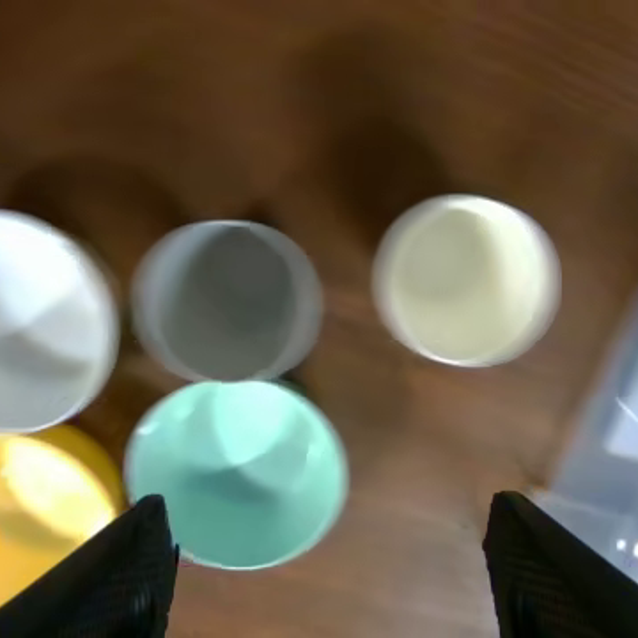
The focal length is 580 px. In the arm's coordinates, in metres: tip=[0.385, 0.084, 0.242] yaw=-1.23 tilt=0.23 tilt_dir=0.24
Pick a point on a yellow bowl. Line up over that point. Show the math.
Yellow bowl: at (9, 497)
Going straight down, the gripper lands at: (326, 281)
Offset right in the image ≈ -0.206 m
Offset up in the image ≈ -0.143 m
Image right, in the arm's axes = (cos(yaw), sin(yaw)) = (cos(-1.23), sin(-1.23)) = (0.334, -0.942)
Image up, in the arm's axes = (-sin(yaw), cos(yaw)) = (0.942, 0.334)
Move = offset right × image right + offset up × image up = -0.206 × (0.334, -0.942) + (-0.143) × (0.942, 0.334) = (-0.204, 0.146) m
Goal = tip + move = (0.385, 0.084) + (-0.204, 0.146) = (0.181, 0.230) m
Distance to move = √((-0.204)² + 0.146²) = 0.251 m
Lined up to begin with (within 0.02 m)? 0.251 ≥ 0.02, so no
